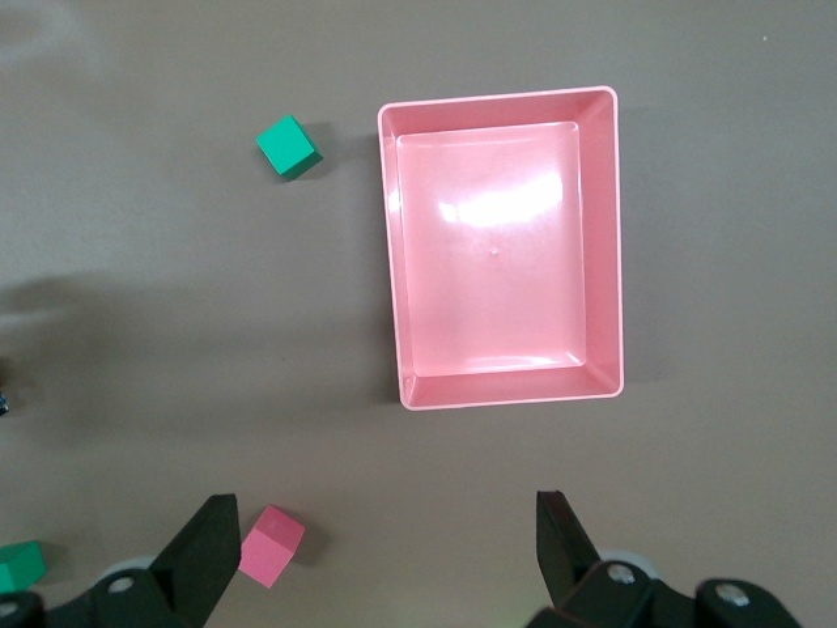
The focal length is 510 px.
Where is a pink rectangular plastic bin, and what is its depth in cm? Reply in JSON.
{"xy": [501, 183], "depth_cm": 60.9}
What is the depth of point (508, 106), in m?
0.53
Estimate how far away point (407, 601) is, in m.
0.69
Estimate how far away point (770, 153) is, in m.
0.59
